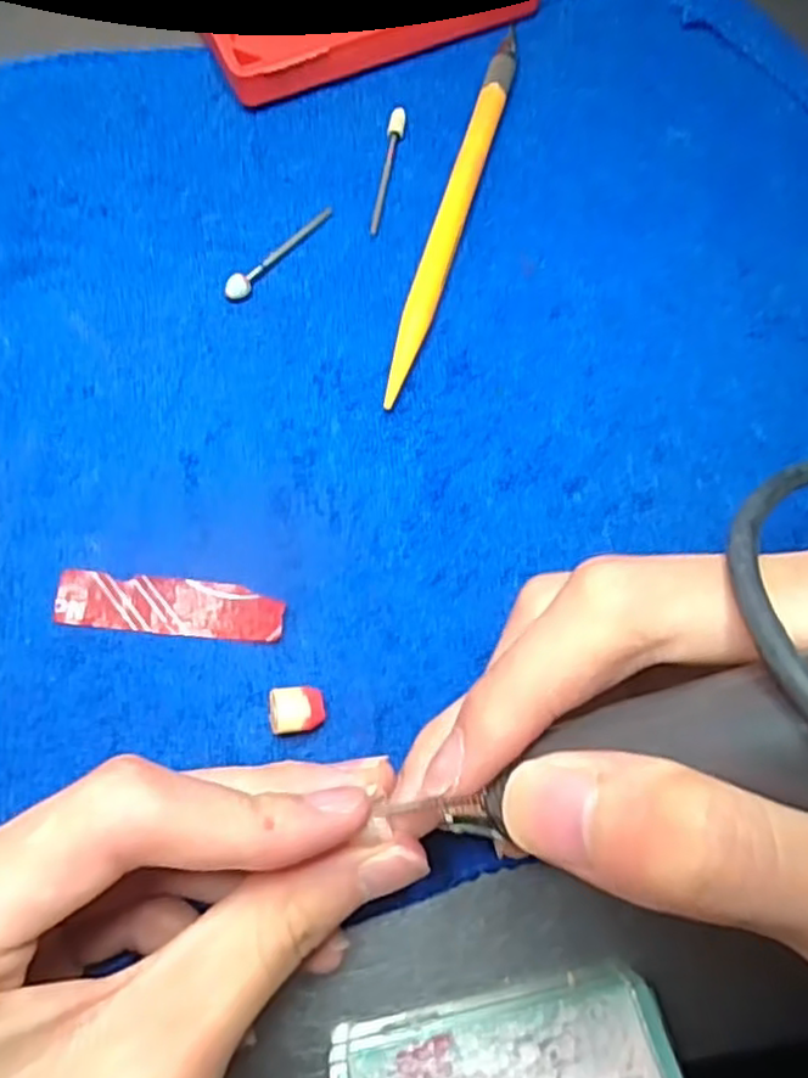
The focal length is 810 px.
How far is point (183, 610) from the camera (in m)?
0.21
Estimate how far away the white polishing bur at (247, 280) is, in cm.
23.9
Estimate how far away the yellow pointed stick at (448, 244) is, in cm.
24.4
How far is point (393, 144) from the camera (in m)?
0.25
